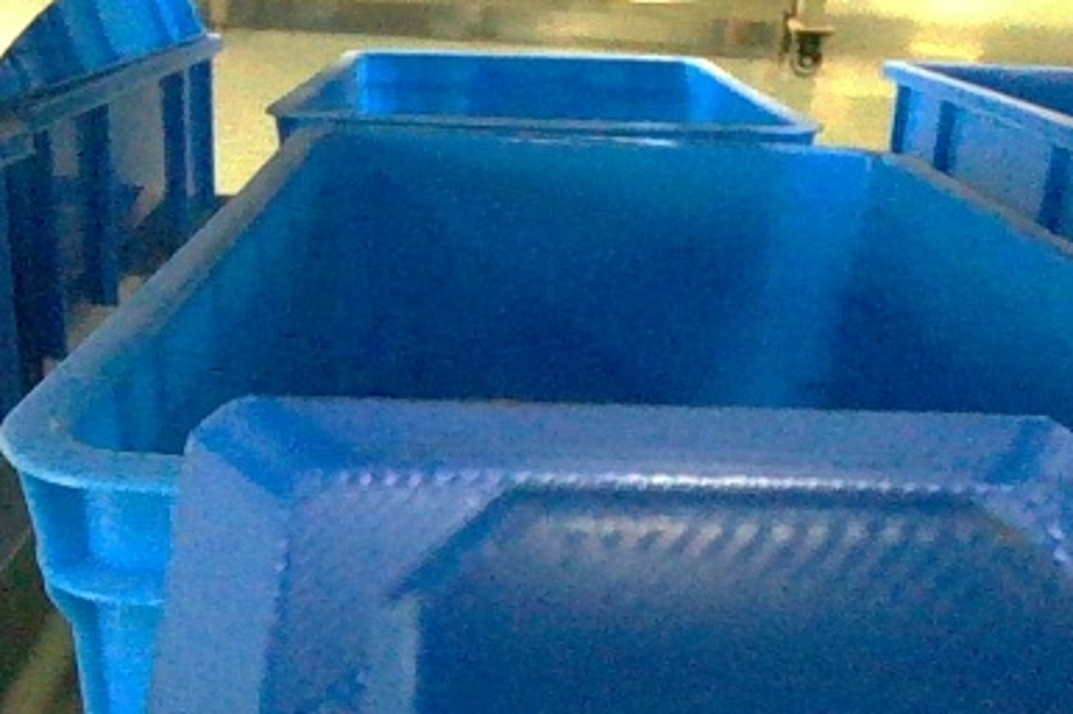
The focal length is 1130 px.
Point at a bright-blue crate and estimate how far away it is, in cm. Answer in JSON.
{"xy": [542, 93], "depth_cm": 101.3}
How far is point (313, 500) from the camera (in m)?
0.085
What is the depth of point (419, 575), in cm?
7.7
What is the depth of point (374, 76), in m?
1.010
